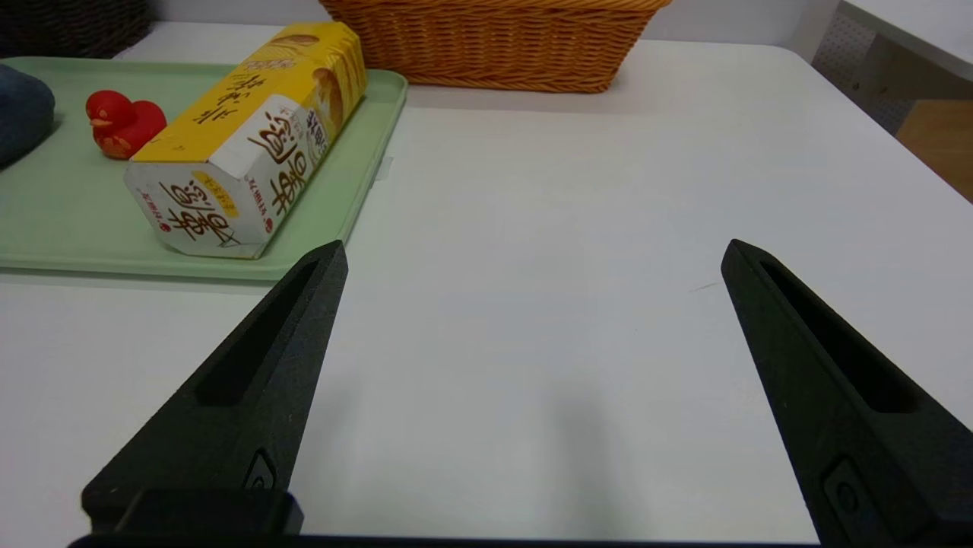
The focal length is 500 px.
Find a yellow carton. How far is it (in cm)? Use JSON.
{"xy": [242, 144], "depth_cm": 24.5}
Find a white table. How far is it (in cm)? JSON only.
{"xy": [570, 304], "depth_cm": 25.5}
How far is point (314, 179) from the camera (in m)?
0.328
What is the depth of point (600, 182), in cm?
34.0
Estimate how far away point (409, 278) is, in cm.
26.6
